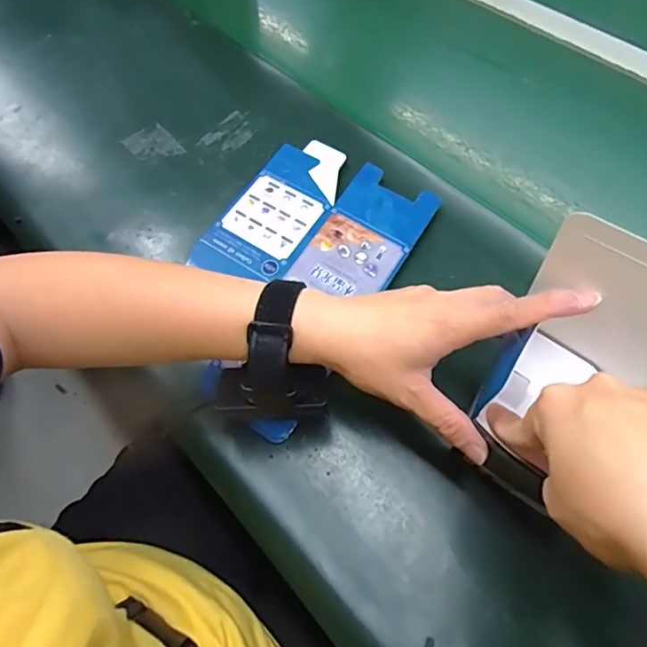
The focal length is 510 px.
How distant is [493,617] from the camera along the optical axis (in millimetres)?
347

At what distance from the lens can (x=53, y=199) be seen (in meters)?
0.477

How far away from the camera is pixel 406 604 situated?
1.138ft

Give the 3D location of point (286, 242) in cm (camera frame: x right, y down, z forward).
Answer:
(-3.3, -7.4, 43.5)

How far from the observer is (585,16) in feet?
1.776

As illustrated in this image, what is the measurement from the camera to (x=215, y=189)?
477 millimetres

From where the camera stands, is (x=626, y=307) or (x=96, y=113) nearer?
(x=626, y=307)

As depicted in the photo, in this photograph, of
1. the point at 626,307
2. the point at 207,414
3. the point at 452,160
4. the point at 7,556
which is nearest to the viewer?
the point at 7,556

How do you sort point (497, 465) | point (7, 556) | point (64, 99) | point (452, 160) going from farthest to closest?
point (64, 99) → point (452, 160) → point (497, 465) → point (7, 556)

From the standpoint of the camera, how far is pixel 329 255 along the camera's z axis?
1.408ft

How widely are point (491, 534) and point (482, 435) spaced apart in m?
0.091

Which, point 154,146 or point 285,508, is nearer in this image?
point 285,508

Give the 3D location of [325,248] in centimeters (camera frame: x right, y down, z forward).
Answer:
(0.1, -6.9, 43.1)

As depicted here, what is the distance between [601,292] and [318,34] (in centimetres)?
83.6

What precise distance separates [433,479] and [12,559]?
0.251 meters

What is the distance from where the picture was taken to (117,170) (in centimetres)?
48.8

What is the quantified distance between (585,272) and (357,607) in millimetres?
242

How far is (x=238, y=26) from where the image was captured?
0.614m

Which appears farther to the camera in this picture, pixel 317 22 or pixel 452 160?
pixel 317 22

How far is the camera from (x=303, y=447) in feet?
1.273

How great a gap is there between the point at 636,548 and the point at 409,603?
7.92 inches

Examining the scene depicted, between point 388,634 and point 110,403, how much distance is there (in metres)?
0.969

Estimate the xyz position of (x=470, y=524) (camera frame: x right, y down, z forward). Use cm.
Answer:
(9.6, 12.5, 36.3)
